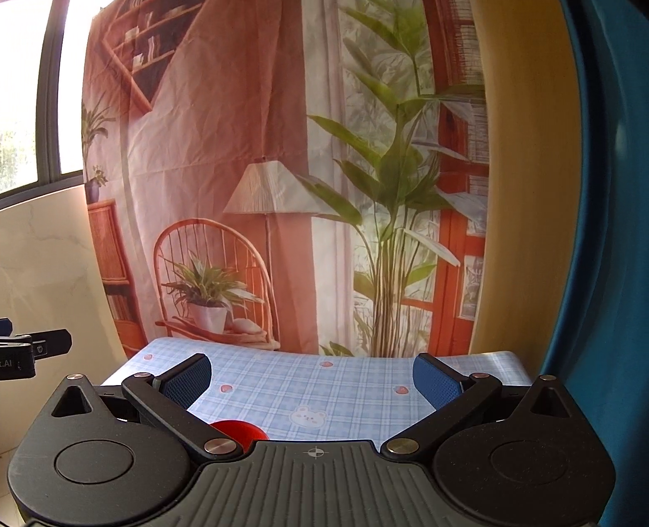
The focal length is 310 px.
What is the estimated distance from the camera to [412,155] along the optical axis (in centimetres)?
61.8

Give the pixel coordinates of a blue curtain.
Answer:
[609,242]

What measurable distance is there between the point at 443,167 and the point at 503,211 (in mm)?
170

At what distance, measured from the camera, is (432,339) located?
0.712 m

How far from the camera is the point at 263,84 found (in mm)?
643

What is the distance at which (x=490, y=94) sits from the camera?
1.764 feet

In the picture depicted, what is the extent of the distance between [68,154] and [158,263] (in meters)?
0.811

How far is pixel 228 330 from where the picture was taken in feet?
2.886

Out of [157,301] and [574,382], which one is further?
[157,301]

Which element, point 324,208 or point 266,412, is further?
point 324,208

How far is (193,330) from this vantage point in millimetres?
925

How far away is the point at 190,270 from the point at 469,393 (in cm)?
89.3

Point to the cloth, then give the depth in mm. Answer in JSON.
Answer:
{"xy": [326, 391], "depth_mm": 593}

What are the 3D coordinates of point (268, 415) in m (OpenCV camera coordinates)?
(-0.105, 0.285, 0.529)

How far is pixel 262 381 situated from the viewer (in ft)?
2.064

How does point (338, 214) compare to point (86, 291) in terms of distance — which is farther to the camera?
point (86, 291)

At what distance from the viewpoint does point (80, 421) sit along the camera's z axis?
0.163 ft

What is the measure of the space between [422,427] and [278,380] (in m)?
0.620

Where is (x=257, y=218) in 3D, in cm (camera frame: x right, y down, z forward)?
(-16.5, -11.1, 74.9)
